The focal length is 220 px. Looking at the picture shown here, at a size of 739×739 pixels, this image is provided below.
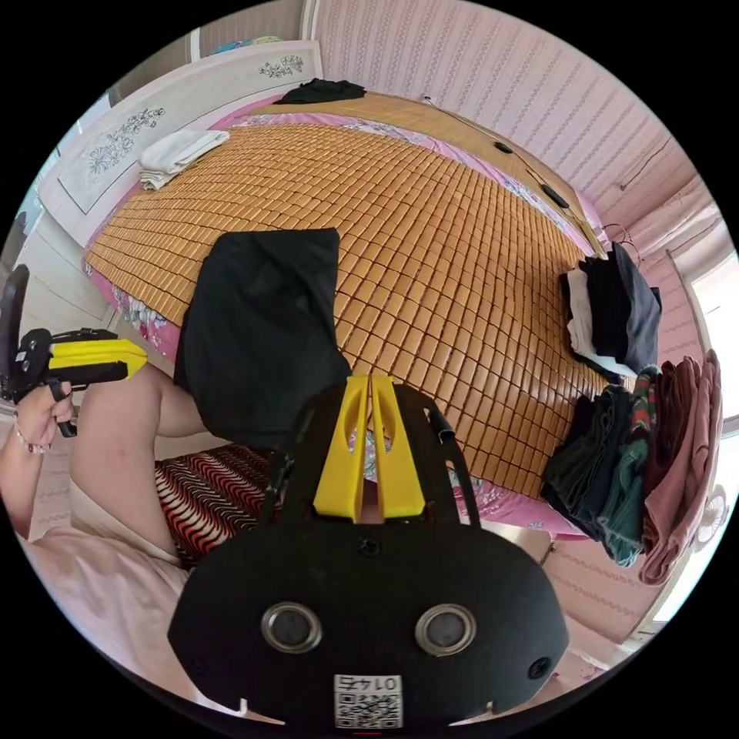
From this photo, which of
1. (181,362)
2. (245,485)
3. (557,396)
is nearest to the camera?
(181,362)

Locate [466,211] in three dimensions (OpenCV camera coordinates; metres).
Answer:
(0.230, -0.399, 0.395)

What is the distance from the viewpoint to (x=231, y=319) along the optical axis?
28.0cm

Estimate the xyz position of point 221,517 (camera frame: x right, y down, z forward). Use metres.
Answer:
(-0.254, 0.236, 0.269)

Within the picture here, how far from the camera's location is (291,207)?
0.34 m

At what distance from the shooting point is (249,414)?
269mm

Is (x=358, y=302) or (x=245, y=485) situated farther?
(x=245, y=485)

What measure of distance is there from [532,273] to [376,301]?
0.40m

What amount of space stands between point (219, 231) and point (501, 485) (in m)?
0.70

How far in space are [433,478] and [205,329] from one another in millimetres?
363

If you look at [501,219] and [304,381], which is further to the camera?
[501,219]

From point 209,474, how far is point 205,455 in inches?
3.19

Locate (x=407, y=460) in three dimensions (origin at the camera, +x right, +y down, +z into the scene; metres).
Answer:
(0.013, 0.029, 0.072)

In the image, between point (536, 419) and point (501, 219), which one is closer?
point (536, 419)

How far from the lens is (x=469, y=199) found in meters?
0.41

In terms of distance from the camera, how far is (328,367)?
28.4 centimetres

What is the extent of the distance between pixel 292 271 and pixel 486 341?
33.3 centimetres

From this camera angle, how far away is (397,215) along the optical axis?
367mm

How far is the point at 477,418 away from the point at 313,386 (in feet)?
0.81

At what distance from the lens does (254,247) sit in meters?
0.30

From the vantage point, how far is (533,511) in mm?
296

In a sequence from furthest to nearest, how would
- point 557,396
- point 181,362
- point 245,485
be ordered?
point 245,485 → point 557,396 → point 181,362

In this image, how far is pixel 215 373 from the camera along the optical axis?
0.881 feet
